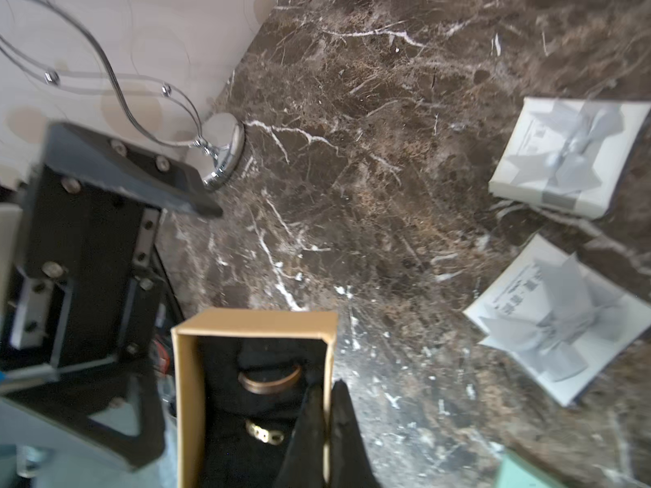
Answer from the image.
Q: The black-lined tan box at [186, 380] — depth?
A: 0.081 m.
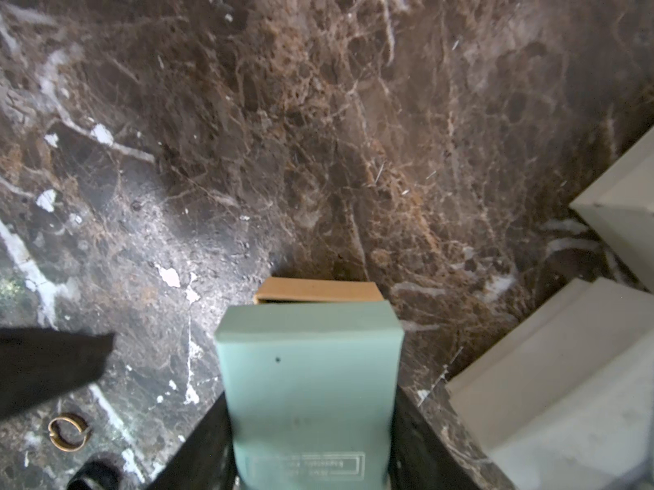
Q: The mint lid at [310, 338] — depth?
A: 0.071 m.
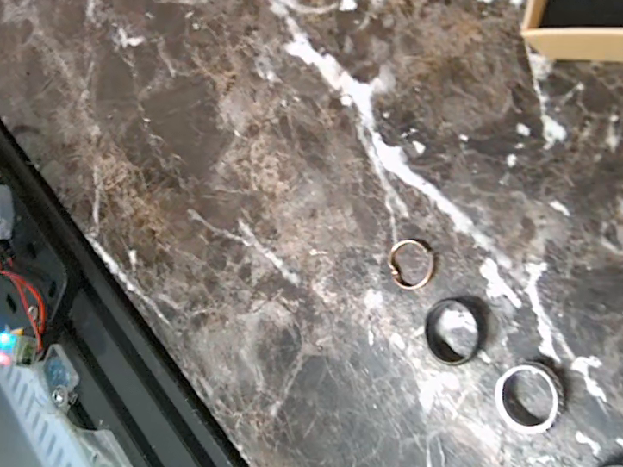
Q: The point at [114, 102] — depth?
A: 0.361 m.
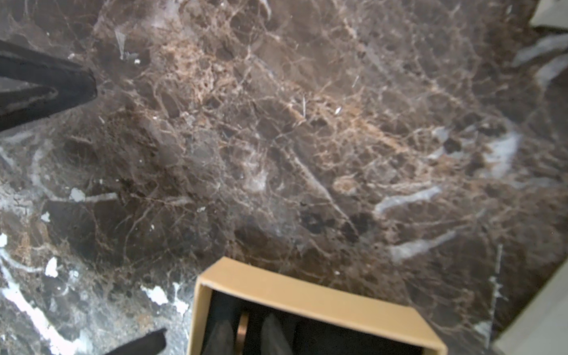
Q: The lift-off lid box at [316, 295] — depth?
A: 0.100 m.
